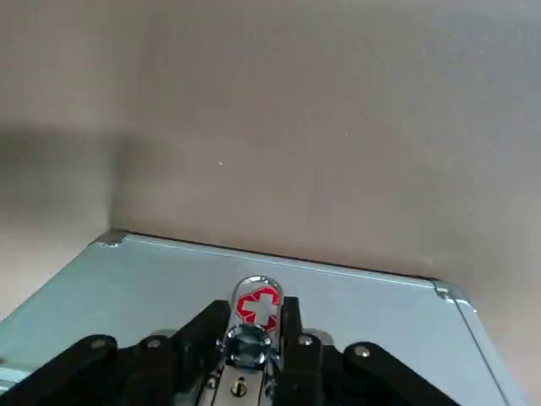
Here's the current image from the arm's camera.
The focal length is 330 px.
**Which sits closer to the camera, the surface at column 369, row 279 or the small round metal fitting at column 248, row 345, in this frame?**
small round metal fitting at column 248, row 345

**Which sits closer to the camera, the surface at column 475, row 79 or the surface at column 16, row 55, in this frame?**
surface at column 475, row 79

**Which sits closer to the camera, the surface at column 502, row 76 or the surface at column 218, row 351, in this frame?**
surface at column 218, row 351

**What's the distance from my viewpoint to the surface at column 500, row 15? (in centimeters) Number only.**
14.8

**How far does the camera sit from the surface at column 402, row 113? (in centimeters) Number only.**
17.3

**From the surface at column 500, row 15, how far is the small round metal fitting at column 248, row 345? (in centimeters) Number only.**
18.2

